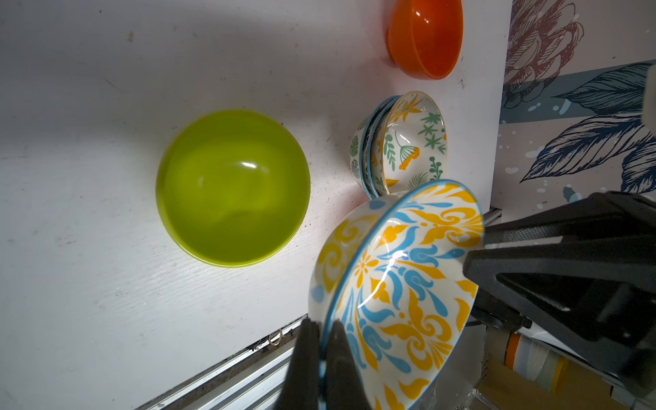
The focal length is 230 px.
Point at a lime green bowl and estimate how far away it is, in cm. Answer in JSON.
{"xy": [233, 175], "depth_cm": 21.0}
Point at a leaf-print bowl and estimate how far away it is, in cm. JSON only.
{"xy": [388, 284], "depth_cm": 16.0}
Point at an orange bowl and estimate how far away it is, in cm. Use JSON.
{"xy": [424, 30], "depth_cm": 30.8}
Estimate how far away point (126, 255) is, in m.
0.184
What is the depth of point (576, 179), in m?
0.514
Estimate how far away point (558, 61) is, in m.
0.494
